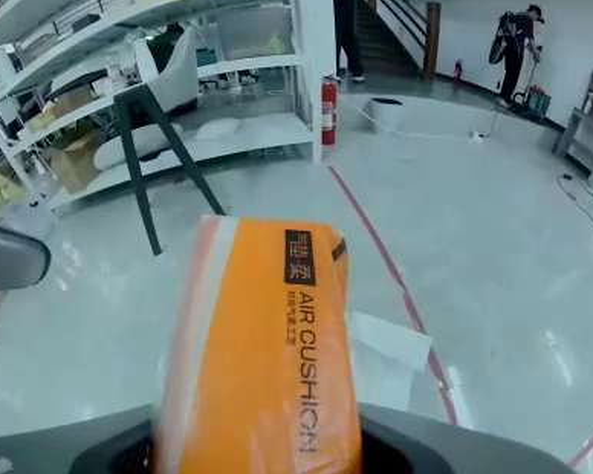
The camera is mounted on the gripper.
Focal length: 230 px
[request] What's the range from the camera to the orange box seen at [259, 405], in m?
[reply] 0.054 m
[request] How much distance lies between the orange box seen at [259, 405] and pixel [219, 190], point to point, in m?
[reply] 1.329 m
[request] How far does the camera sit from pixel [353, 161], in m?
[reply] 1.482 m
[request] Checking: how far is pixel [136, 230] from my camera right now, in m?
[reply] 1.059 m
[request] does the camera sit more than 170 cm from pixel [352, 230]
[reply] no
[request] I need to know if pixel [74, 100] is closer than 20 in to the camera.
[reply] no
